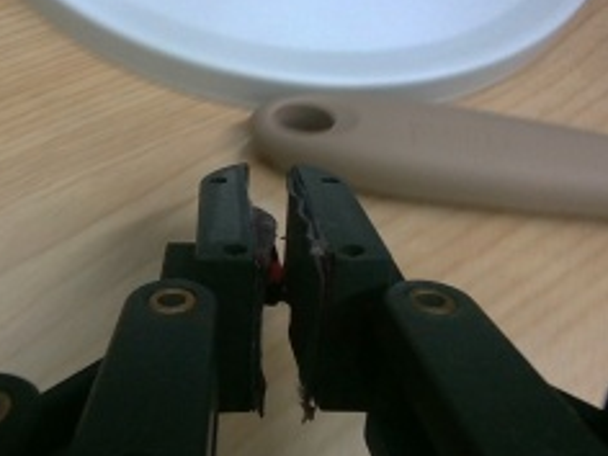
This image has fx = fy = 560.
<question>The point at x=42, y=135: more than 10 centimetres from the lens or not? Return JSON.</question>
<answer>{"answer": true}</answer>
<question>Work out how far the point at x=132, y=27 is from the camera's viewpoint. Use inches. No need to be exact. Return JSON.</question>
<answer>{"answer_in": 5}</answer>
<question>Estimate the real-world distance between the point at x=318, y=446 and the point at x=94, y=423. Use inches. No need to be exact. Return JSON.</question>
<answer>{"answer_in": 3}</answer>
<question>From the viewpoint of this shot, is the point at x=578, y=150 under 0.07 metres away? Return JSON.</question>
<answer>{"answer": false}</answer>
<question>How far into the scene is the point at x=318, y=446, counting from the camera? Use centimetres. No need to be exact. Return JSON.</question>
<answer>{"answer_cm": 11}</answer>
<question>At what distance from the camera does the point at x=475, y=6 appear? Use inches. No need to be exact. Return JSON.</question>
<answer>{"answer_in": 6}</answer>
